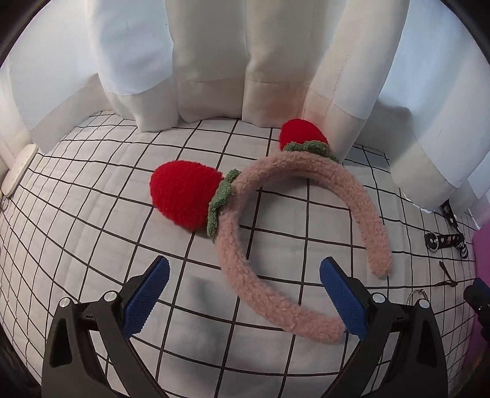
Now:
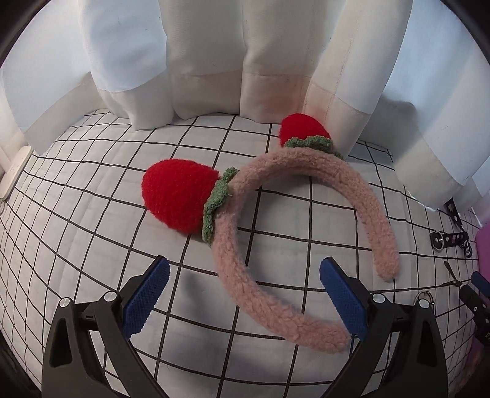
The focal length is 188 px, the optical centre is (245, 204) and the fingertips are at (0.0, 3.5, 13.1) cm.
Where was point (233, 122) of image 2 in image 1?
[236, 126]
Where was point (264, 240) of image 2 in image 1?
[264, 238]
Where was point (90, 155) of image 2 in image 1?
[97, 155]
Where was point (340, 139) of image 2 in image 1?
[337, 143]
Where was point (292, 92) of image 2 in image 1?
[291, 99]
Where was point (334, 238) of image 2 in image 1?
[330, 236]
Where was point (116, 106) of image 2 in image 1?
[123, 108]
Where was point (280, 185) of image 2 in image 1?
[279, 186]
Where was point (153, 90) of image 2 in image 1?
[160, 94]
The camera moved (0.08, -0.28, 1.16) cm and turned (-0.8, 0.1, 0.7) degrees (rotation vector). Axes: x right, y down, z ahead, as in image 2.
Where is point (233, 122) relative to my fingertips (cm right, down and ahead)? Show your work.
Same point in image 1: (236, 126)
Lens distortion: small
With the camera's turn undone = (236, 126) rotated by (0.8, -0.1, -0.7) degrees = (235, 123)
Shift in x = 235 - 233 = 2 px, too small to triangulate
Estimated depth ≈ 21.6 cm
Right of the camera ≈ -1.4 cm
Down from the camera ≈ -10.2 cm
From the fingertips = (right, down, depth) - fingertips = (-1.4, -10.2, 21.6) - (0.0, 3.5, 13.1) = (-1.4, -13.7, 8.5) cm
If I closed now, would that point be between the fingertips? no
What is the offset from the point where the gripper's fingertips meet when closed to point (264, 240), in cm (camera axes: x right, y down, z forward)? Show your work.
Same point in image 1: (264, 238)
Lens distortion: small
With the camera's turn undone = (264, 238) rotated by (0.8, -0.1, -0.7) degrees = (264, 235)
Shift in y = 235 - 240 = -5 px, too small to triangulate
Estimated depth ≈ 14.4 cm
Right of the camera = (x - centre x) * depth / focal length = (264 - 245) * 14.4 / 188 = 1.5 cm
Down from the camera = (y - centre y) * depth / focal length = (240 - 204) * 14.4 / 188 = 2.8 cm
From the fingertips = (right, down, depth) - fingertips = (1.5, 2.8, 14.4) - (0.0, 3.5, 13.1) = (1.5, -0.7, 1.3) cm
If I closed now, would that point be between the fingertips? maybe
